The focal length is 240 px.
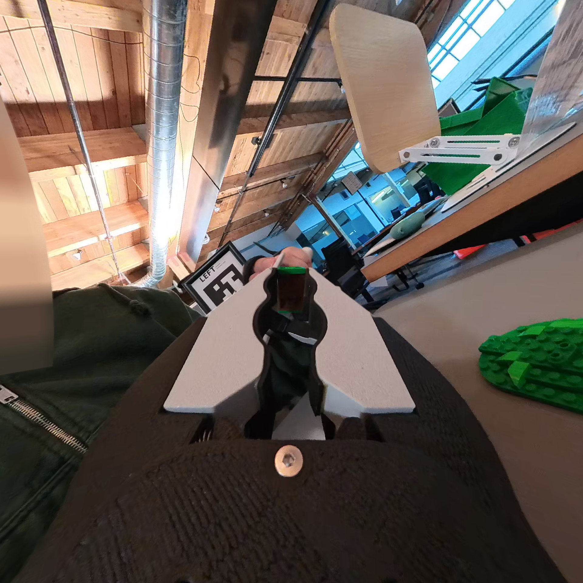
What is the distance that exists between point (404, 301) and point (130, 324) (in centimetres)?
41.2

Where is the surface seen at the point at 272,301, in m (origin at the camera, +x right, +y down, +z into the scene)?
(-0.010, 0.006, 0.130)

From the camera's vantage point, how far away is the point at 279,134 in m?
4.673

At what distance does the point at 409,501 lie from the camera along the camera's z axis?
45 millimetres

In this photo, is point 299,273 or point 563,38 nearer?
point 299,273

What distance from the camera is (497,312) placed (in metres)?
0.216

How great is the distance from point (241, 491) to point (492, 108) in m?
0.806

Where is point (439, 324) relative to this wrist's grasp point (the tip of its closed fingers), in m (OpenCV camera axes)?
(0.160, 0.049, 0.110)

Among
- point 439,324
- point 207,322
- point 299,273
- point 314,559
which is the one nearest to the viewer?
point 314,559

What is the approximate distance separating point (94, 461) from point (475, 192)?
0.471 m

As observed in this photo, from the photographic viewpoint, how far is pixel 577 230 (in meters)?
0.244

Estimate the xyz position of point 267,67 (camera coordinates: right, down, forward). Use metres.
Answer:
(-0.327, -3.004, 3.276)

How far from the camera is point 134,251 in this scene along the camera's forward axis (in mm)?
4630

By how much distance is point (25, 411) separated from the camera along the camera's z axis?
22.0 centimetres

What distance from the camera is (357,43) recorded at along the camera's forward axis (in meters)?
0.368

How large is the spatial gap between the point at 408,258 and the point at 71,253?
5.079 meters

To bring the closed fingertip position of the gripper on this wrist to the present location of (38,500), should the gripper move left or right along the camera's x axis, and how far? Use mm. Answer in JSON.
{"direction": "left", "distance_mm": 191}

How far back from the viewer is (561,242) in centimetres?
24.4

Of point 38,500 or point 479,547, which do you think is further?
point 38,500

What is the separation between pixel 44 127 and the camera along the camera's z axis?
230.6 centimetres

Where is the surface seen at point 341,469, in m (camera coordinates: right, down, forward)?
(0.010, 0.036, 0.049)

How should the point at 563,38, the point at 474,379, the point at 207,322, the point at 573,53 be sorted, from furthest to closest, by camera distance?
the point at 573,53, the point at 563,38, the point at 474,379, the point at 207,322

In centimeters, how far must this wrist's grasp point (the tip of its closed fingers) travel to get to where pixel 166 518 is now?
12.5

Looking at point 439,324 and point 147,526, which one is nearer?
point 147,526

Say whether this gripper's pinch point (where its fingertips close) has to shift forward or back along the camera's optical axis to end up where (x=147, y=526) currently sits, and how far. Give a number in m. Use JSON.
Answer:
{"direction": "back", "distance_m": 0.111}

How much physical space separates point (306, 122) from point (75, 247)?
4304 mm

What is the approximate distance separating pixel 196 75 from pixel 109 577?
9.642 feet
